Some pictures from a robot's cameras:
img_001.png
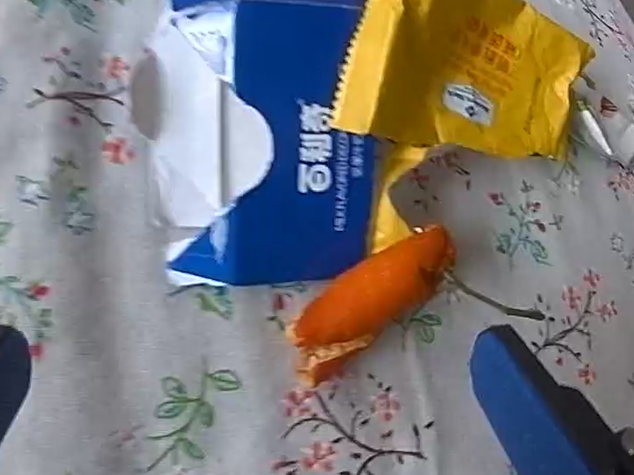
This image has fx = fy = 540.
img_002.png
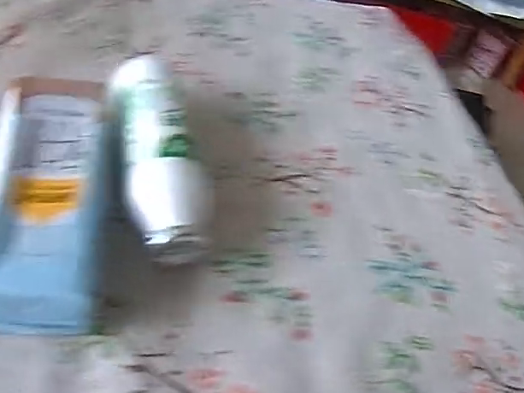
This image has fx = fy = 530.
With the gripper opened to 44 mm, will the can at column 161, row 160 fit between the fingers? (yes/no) Yes
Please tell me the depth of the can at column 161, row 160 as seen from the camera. 220 mm
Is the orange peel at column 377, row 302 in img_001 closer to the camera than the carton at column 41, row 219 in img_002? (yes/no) Yes
